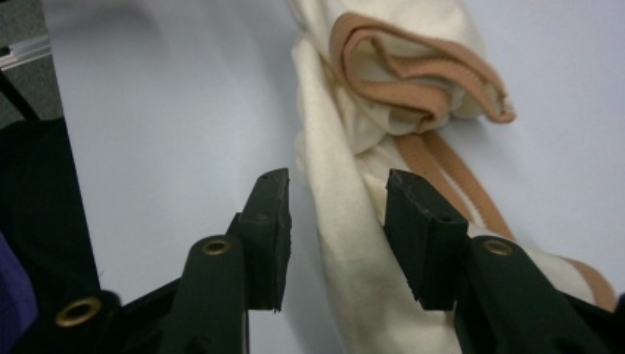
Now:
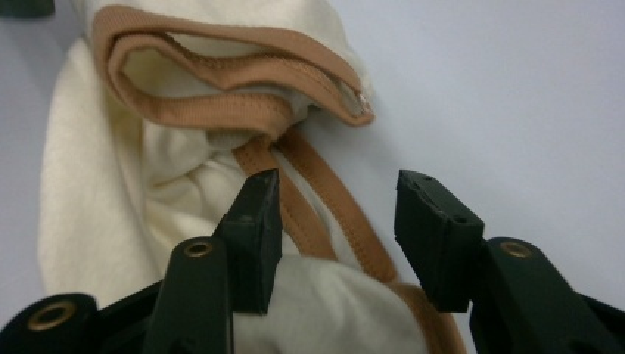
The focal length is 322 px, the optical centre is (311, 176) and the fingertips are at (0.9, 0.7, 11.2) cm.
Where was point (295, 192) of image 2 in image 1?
[445, 182]
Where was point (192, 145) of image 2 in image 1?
[370, 128]
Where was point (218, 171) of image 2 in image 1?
[381, 156]
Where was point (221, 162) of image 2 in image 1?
[385, 148]
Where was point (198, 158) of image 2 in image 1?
[372, 140]
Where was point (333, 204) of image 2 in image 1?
[472, 196]
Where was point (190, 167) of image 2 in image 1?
[366, 147]
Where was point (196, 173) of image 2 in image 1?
[364, 155]
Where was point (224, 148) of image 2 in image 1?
[396, 132]
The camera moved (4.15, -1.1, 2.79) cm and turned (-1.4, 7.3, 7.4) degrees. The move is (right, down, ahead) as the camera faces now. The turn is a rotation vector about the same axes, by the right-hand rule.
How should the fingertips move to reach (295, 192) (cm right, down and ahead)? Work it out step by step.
Same point in image 1: (445, 182)
Lens distortion: small
With the camera's turn undone = (445, 182) rotated by (1.4, -7.3, -7.4) degrees = (398, 160)
Shift in x = 398 - 295 = 103 px
Pixels from centre = 398 - 311 = 87 px
Depth = (focal length × move right - pixels from centre × move ahead) / shift = (322 × 4.15 - 87 × 2.79) / 103 = (1336.3 - 242.73) / 103 = 1093.57 / 103 = 10.6 cm
Right of the camera = (x - centre x) × depth / focal length = (295 - 311) × 10.6 / 322 = -0.5 cm
Down from the camera = (y - centre y) × depth / focal length = (192 - 176) × 10.6 / 322 = 0.5 cm
From the fingertips = (right, down, depth) - fingertips = (-0.5, 0.5, 10.6) - (0.9, 0.7, 11.2) = (-1.4, -0.2, -0.6) cm
Between the fingers? yes
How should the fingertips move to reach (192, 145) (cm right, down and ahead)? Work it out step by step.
Same point in image 1: (370, 128)
Lens distortion: small
With the camera's turn undone = (370, 128) rotated by (1.4, -7.3, -7.4) degrees = (322, 116)
Shift in x = 322 - 192 = 130 px
Pixels from centre = 322 - 311 = 11 px
Depth = (focal length × move right - pixels from centre × move ahead) / shift = (322 × 4.15 - 11 × 2.79) / 130 = (1336.3 - 30.69) / 130 = 1305.61 / 130 = 10.0 cm
Right of the camera = (x - centre x) × depth / focal length = (192 - 311) × 10.0 / 322 = -3.7 cm
Down from the camera = (y - centre y) × depth / focal length = (145 - 176) × 10.0 / 322 = -1.0 cm
From the fingertips = (right, down, depth) - fingertips = (-3.7, -1.0, 10.0) - (0.9, 0.7, 11.2) = (-4.6, -1.7, -1.2) cm
Between the fingers? no
